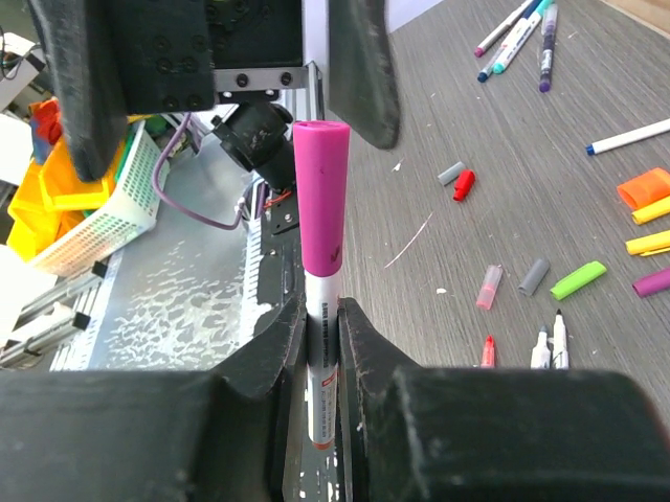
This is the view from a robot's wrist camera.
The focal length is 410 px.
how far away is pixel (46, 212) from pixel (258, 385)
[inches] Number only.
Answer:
35
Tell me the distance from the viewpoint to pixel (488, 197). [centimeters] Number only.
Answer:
42
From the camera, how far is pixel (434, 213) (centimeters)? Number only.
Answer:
44
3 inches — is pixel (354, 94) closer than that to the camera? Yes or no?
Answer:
No
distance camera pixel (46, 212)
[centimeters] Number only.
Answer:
77
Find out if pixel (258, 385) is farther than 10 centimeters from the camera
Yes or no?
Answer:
No
